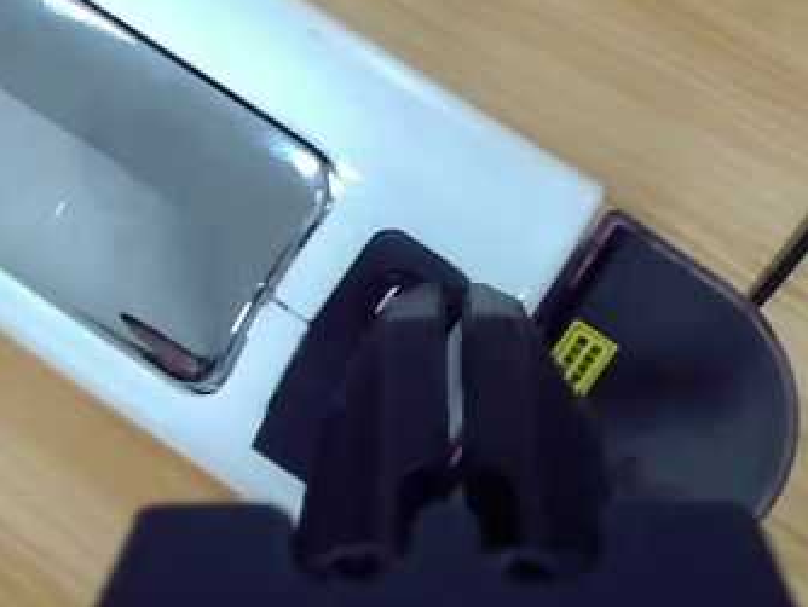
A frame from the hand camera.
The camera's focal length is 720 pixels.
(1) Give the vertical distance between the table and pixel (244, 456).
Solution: 8.5 in
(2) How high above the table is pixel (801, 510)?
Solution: 0.0 in
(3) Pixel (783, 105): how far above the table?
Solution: 0.0 in
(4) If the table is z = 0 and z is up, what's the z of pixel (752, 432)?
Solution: 6.6 in
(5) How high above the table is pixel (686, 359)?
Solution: 6.6 in
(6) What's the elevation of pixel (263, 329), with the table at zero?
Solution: 8.6 in
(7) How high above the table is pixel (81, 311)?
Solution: 8.6 in
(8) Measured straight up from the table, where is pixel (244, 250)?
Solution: 8.7 in
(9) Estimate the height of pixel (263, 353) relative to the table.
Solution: 8.6 in
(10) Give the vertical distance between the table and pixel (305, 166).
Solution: 8.5 in
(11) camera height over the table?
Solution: 13.5 in
